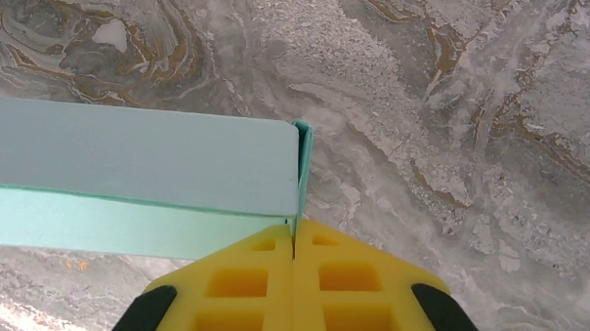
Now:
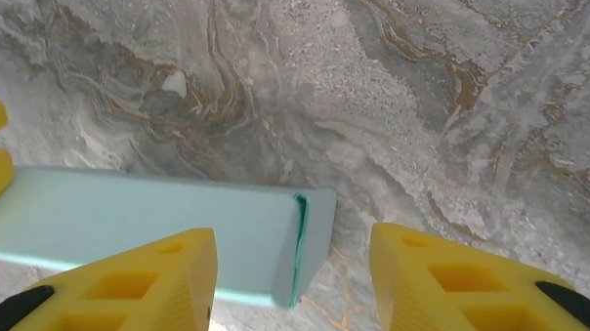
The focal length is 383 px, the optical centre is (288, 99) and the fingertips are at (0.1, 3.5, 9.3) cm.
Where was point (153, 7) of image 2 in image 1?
out of view
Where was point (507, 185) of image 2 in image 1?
[486, 150]
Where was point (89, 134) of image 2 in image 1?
out of view
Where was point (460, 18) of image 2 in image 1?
out of view
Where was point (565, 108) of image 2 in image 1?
[534, 75]
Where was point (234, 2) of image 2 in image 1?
out of view
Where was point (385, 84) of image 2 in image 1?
[365, 45]
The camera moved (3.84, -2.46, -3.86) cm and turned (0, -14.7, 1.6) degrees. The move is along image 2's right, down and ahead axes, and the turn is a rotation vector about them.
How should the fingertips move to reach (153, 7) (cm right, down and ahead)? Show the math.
In image 1: out of view, so can't triangulate
Depth by eye ≈ 30.2 cm
Right of the camera = (x − centre x) × depth / focal length = (153 − 288) × 30.2 / 383 = -10.6 cm
Down from the camera = (y − centre y) × depth / focal length = (7 − 99) × 30.2 / 383 = -7.3 cm
Offset = (right, down, depth) − fingertips = (-10.6, -7.3, 30.2) − (0.1, 3.5, 9.3) = (-10.7, -10.8, 20.9) cm
Between the fingers? no
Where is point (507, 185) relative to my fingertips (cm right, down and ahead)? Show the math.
In image 1: (486, 150)
Lens distortion: small
Without the rotation = (486, 150) rotated by (0, 14.7, -1.6) degrees = (635, 152)
Disparity in x = 635 − 507 = 128 px
Pixels from centre = 635 − 288 = 347 px
Depth = (focal length × move right − pixels from centre × move ahead) / disparity = (383 × 3.84 − 347 × (-3.86)) / 128 = (1470.72 − (-1339.42)) / 128 = 2810.14 / 128 = 22.0 cm
Right of the camera = (x − centre x) × depth / focal length = (507 − 288) × 22.0 / 383 = 12.6 cm
Down from the camera = (y − centre y) × depth / focal length = (185 − 99) × 22.0 / 383 = 4.9 cm
Offset = (right, down, depth) − fingertips = (12.6, 4.9, 22.0) − (0.1, 3.5, 9.3) = (12.5, 1.4, 12.7) cm
Between the fingers? no
